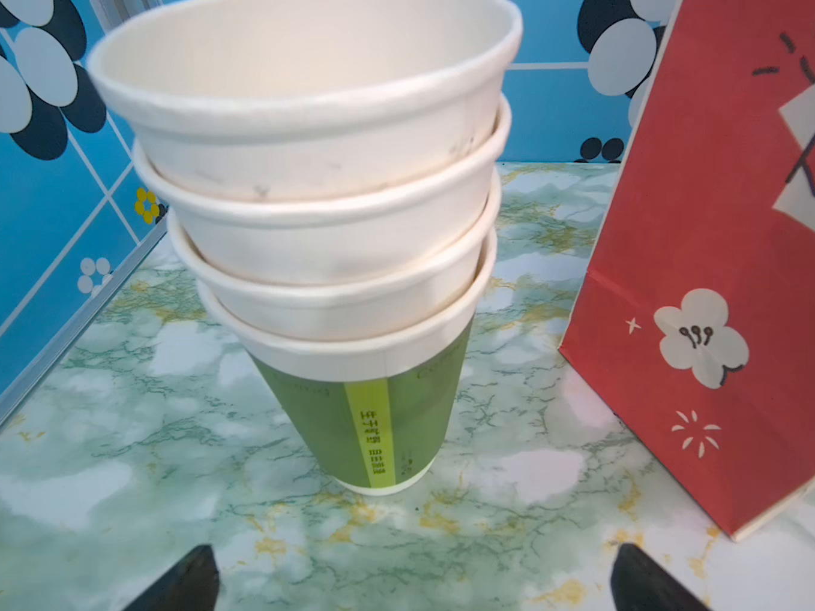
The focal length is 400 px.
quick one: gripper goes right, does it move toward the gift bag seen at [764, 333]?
Yes

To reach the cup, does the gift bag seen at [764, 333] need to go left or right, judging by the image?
Left

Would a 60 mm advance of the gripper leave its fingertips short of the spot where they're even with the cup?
No

